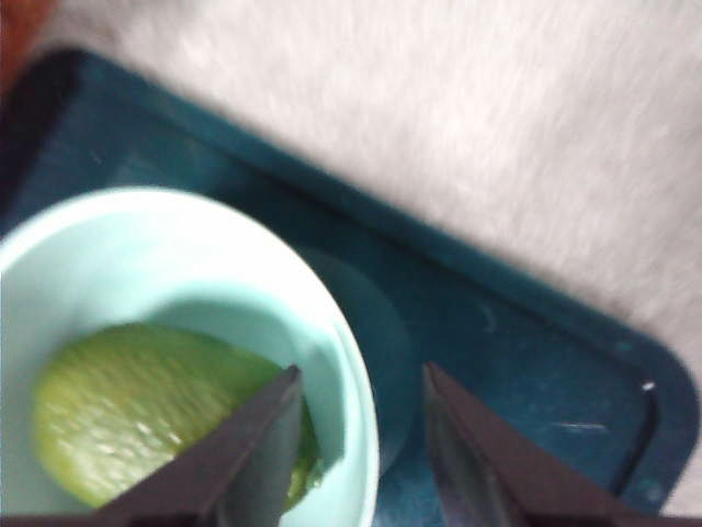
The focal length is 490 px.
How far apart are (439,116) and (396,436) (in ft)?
0.362

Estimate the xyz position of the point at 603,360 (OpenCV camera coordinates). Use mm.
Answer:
(76, 31, 155)

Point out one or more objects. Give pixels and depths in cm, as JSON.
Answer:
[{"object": "tray", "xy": [494, 329], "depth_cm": 16.2}, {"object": "bowl", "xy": [165, 220], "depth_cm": 13.0}, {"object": "avocado", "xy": [143, 412], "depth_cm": 12.4}]

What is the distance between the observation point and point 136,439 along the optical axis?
122 mm

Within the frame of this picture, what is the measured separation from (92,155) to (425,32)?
0.134 metres

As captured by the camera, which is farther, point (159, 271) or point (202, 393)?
point (159, 271)

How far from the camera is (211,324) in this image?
150 millimetres

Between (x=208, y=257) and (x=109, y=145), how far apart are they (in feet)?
0.273

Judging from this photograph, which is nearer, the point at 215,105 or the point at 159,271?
the point at 159,271

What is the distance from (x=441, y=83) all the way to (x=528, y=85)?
2.9cm

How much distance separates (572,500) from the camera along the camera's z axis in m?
0.068

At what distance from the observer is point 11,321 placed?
0.139m

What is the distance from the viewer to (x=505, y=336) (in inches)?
6.34

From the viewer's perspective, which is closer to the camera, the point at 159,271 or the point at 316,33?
the point at 159,271

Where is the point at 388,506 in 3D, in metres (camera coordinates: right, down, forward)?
(0.010, 0.081, 0.164)

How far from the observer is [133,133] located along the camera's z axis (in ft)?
0.623

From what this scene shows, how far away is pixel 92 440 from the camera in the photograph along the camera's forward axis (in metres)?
0.124

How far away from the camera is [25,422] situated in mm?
145
